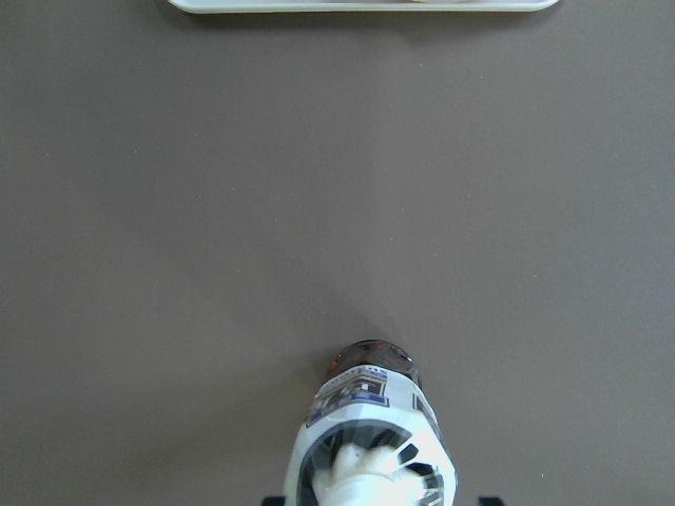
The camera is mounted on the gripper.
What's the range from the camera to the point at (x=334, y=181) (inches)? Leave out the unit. 14
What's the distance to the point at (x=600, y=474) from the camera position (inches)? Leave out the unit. 13
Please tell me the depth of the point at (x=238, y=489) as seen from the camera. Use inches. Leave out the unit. 14
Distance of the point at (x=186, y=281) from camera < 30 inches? Yes.
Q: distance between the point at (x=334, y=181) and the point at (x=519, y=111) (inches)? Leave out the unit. 5
